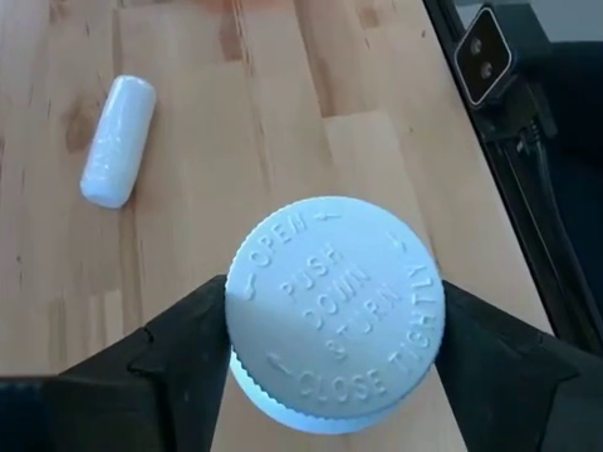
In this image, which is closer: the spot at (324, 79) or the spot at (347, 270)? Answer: the spot at (347, 270)
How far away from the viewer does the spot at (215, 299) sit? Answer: around 9.1 centimeters
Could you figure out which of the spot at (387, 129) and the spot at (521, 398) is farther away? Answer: the spot at (387, 129)
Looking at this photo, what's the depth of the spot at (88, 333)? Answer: around 21.8 centimeters
